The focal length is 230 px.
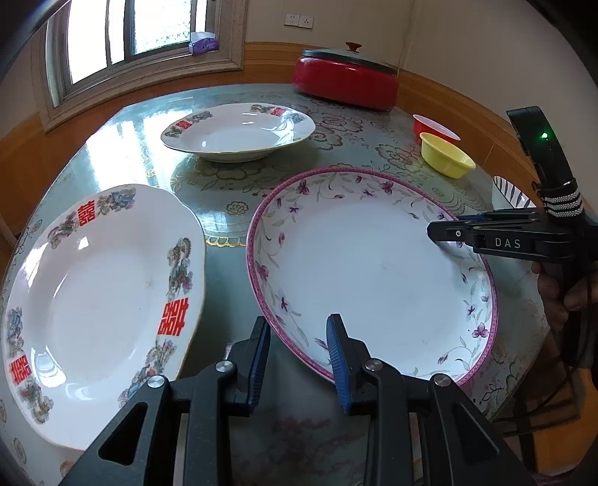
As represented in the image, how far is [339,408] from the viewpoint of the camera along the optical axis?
0.114 meters

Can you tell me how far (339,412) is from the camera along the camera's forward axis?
0.113 m

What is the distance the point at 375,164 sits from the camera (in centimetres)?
29.5

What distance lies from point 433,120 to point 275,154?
1.476 m

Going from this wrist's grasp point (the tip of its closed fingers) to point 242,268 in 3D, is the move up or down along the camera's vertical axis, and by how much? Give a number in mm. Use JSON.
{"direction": "up", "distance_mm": 29}

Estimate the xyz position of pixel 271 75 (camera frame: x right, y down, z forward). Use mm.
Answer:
(-156, -1103, 1037)

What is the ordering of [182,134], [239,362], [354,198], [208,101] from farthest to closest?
[208,101]
[182,134]
[354,198]
[239,362]

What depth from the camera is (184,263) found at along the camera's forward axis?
11.9cm

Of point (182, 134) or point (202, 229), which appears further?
point (182, 134)

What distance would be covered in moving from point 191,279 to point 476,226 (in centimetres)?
19.1

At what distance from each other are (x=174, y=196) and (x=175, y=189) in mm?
87

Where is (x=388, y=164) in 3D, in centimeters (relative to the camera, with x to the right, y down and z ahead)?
(13.6, -14.4, 30.4)

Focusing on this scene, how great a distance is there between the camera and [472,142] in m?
0.906

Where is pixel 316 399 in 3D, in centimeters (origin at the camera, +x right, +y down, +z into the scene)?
(1.1, 8.1, 11.6)

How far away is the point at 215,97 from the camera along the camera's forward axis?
1.553 ft

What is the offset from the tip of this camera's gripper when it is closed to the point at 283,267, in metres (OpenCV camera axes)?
(-0.010, -0.030, 0.027)

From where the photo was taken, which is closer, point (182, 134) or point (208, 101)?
point (182, 134)

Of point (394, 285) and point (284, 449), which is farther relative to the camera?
point (394, 285)

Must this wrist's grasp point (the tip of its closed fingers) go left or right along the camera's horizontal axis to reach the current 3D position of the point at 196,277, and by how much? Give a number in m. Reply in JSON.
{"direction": "left", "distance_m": 0.052}

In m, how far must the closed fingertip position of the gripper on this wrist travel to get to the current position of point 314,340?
0.016

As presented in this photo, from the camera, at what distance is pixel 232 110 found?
303 mm

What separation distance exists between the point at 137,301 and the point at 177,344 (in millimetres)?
66

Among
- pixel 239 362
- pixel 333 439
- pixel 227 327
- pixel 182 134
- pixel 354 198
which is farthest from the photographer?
pixel 182 134

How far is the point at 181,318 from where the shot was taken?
0.324 ft

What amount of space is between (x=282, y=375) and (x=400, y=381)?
7.7 cm

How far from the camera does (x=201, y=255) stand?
0.118 meters

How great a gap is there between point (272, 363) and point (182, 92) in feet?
2.698
